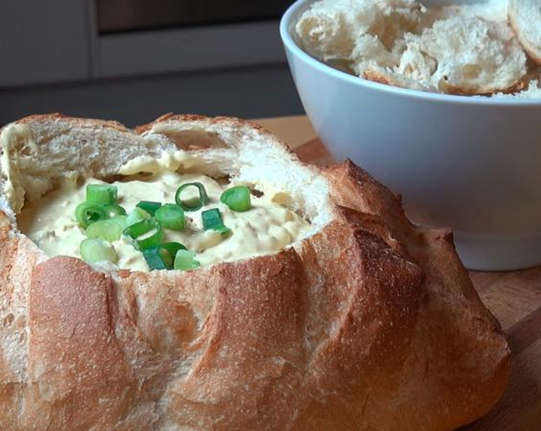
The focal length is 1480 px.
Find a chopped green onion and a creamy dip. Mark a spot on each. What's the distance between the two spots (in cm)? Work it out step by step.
Chopped green onion: at (162, 255), depth: about 57.5 cm
Creamy dip: at (164, 188), depth: about 63.2 cm
Offset in the image plane: about 2.7 cm
Depth offset = 63.2 - 57.5 = 5.7 cm
Straight-line distance = sqrt(offset in the image plane^2 + depth offset^2) = sqrt(2.7^2 + 5.7^2) = 6.3 cm
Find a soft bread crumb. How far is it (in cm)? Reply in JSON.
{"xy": [465, 55], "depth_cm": 68.1}
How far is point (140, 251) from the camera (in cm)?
57.8
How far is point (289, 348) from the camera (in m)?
0.545
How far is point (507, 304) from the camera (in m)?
0.672
